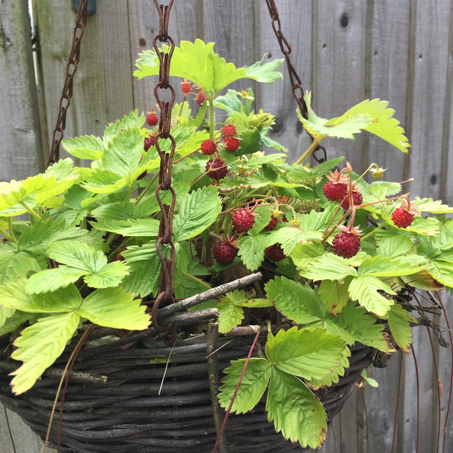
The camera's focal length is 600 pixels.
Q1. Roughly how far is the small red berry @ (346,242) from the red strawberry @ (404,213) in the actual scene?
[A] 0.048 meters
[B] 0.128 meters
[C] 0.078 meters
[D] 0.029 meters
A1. [A] 0.048 meters

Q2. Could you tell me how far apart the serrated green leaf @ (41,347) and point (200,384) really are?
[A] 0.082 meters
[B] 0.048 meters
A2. [A] 0.082 meters

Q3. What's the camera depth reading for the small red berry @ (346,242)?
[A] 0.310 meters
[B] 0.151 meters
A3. [A] 0.310 meters

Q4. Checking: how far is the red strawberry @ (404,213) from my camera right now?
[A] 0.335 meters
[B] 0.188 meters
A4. [A] 0.335 meters

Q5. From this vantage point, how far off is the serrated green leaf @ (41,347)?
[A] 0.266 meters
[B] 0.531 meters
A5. [A] 0.266 meters

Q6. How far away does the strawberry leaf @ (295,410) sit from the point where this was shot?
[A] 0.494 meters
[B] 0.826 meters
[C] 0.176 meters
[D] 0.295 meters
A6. [D] 0.295 meters

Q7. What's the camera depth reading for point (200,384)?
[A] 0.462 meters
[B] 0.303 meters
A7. [B] 0.303 meters

